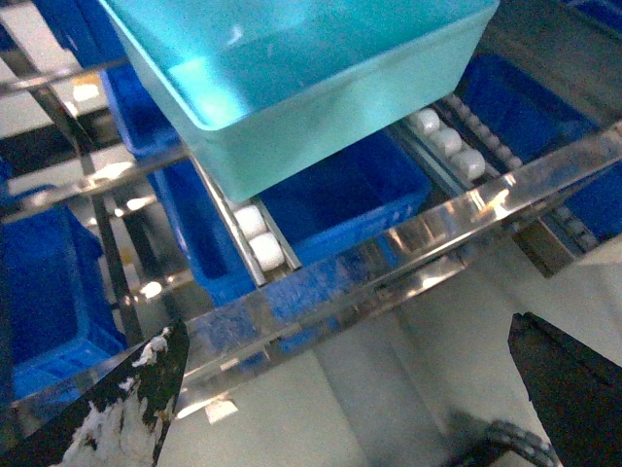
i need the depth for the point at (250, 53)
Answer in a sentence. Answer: The estimated depth of the point at (250, 53) from the camera is 0.474m.
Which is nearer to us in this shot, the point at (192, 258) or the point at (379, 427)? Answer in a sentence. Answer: Measured from the camera, the closer of the point at (192, 258) and the point at (379, 427) is the point at (192, 258).
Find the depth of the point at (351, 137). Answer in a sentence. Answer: From where the picture was taken, the point at (351, 137) is about 0.364m away.
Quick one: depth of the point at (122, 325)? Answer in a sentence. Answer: The distance from the camera to the point at (122, 325) comes out to 0.686m.
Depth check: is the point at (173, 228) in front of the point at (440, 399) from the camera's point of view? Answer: Yep
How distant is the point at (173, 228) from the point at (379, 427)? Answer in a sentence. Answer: The distance from the point at (379, 427) to the point at (173, 228) is 0.625m.
